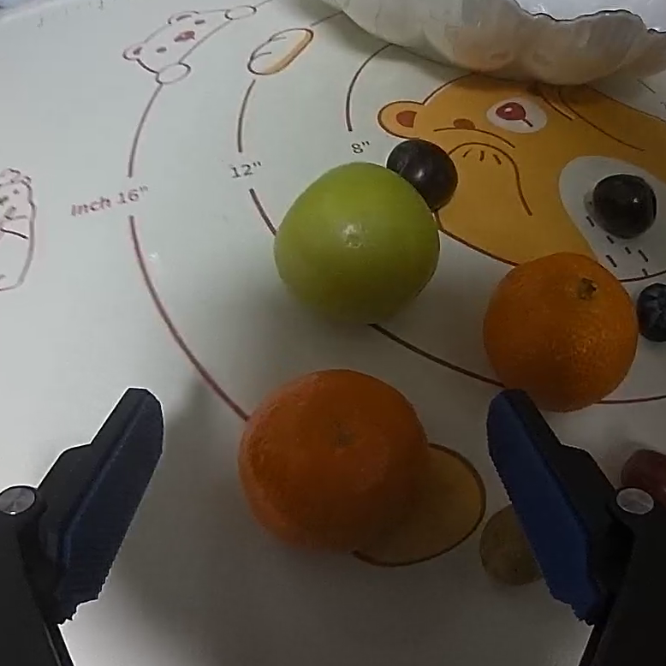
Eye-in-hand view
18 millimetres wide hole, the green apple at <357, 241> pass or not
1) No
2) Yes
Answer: 1
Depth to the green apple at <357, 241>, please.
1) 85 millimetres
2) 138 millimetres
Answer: 2
